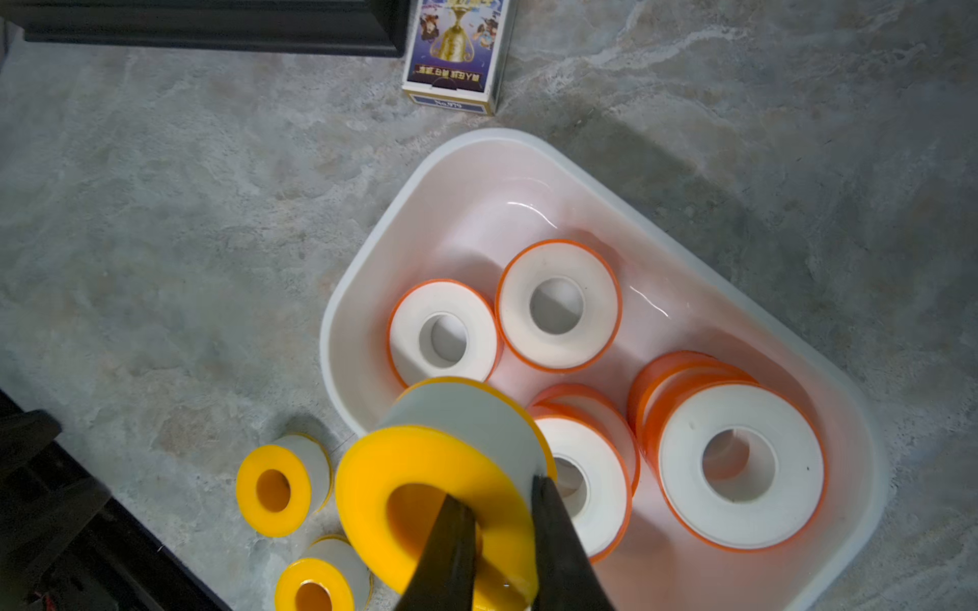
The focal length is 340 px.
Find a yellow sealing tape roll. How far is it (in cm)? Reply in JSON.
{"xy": [456, 440], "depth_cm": 7.0}
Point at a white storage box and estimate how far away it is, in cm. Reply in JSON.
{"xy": [494, 194], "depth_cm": 21.9}
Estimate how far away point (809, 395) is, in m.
0.158
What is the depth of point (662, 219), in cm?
21.2
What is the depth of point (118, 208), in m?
0.276
